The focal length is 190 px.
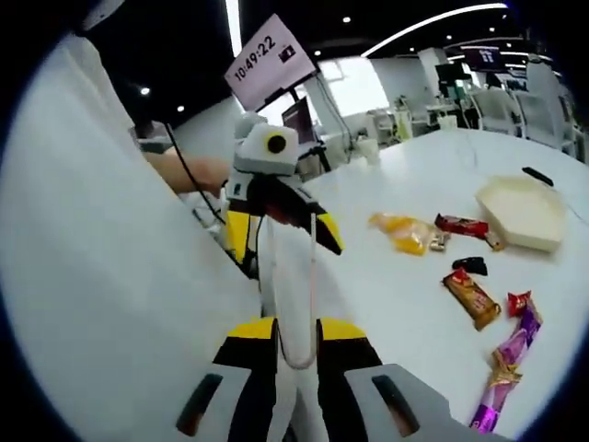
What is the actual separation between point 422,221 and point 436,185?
171 millimetres

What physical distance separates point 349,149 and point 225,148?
292.8 cm

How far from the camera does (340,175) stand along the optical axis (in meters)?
0.67

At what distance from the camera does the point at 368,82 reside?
373.6cm

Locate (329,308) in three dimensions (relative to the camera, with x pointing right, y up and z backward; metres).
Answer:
(0.041, -0.102, -0.232)

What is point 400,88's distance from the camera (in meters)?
3.65

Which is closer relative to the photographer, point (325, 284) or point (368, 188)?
point (325, 284)

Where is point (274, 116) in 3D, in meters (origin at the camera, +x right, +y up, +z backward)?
(-0.497, 2.413, -3.684)

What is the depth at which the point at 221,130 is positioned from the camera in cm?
365.8

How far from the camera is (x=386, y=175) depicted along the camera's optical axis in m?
0.52

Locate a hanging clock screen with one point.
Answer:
(267, 60)

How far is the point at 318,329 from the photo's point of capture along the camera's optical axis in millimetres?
99

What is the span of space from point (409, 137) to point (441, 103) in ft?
3.98

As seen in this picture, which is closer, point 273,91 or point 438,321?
point 438,321

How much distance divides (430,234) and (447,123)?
89.5 cm

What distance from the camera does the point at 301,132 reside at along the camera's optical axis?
2.920 feet

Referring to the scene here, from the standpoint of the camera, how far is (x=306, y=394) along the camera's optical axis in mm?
143

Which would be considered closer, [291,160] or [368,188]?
[291,160]
